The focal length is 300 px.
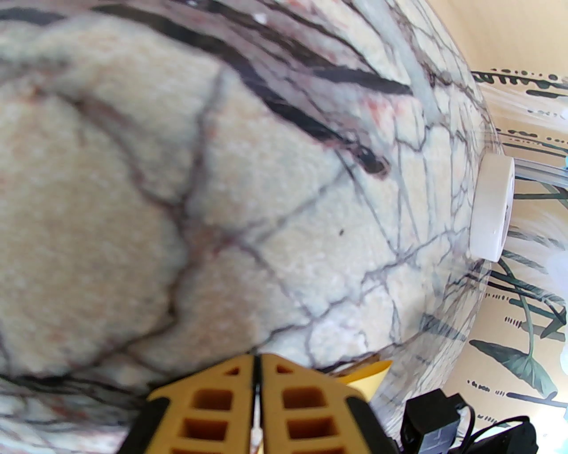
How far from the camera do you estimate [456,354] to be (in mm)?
447

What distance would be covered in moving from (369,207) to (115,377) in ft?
0.351

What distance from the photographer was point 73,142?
50 mm

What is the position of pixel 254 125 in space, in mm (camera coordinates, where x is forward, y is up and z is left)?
(74, 24, 1)

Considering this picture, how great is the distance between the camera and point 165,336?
2.82 inches

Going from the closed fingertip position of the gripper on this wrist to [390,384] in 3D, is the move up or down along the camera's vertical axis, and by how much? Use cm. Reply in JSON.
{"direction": "down", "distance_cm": 9.2}

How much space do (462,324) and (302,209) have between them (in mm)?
459

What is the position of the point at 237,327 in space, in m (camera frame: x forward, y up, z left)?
(0.085, -0.033, 0.006)

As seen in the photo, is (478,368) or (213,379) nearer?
(213,379)

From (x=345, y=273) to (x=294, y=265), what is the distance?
0.029 meters

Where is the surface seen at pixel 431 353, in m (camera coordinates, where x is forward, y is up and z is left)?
(0.261, -0.153, -0.196)

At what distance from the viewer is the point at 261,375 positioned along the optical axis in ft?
0.259

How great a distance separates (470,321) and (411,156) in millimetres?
521

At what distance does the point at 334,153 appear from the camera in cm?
9.3

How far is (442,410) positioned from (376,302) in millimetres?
110

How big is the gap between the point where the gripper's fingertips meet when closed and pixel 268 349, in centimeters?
1.0

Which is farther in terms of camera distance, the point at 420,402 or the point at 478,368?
the point at 478,368

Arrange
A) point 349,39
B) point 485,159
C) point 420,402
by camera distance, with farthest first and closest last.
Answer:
point 485,159, point 420,402, point 349,39

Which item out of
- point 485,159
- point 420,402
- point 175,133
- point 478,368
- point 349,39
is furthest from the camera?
point 478,368

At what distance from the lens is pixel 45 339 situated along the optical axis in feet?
0.171

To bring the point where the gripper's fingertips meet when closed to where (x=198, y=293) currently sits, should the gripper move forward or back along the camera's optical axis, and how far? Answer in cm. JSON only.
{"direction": "back", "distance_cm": 1.7}

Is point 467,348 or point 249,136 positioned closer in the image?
point 249,136

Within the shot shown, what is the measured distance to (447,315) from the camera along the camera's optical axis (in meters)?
0.259

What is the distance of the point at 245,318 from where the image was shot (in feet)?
0.284

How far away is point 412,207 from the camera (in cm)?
13.7

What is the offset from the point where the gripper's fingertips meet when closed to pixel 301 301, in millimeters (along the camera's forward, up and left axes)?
(8, 17, -20)

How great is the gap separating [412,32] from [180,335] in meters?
0.169
